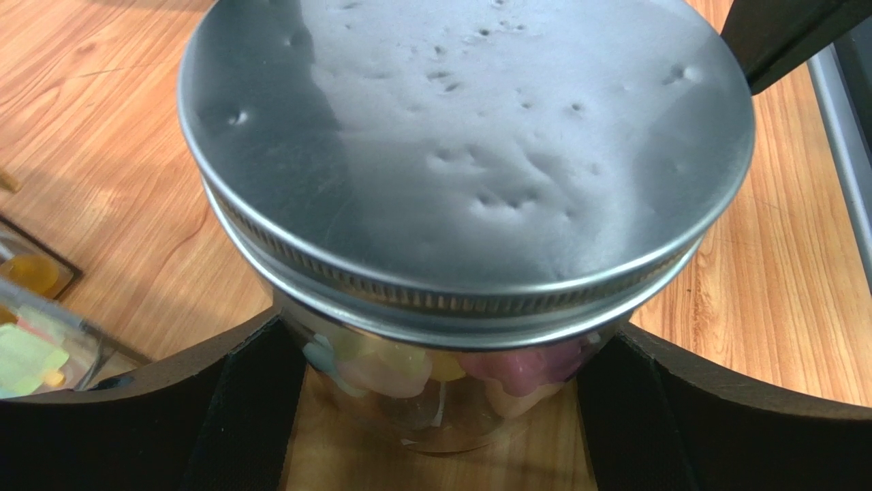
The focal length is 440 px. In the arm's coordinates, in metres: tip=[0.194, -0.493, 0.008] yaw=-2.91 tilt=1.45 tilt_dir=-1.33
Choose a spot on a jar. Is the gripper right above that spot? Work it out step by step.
Jar: at (473, 157)
Going straight down, the gripper lands at: (440, 306)
Gap right in the picture ≈ 0.009 m
Gap up in the picture ≈ -0.022 m (measured parallel to the ground, though from here the point appears above the landing spot)
Picture right, in the arm's axes = (cos(yaw), sin(yaw)) = (cos(-2.91), sin(-2.91)) = (-0.973, -0.230)
Picture up, in the arm's axes = (-sin(yaw), cos(yaw)) = (0.230, -0.973)
Move = gap right × picture right + gap up × picture up = 0.009 × (-0.973, -0.230) + (-0.022) × (0.230, -0.973) = (-0.014, 0.019) m
Target = tip + move = (0.194, -0.493) + (-0.014, 0.019) = (0.180, -0.474) m
Distance to move = √((-0.014)² + 0.019²) = 0.024 m
Lined up (within 0.02 m)? 0.024 ≥ 0.02, so no
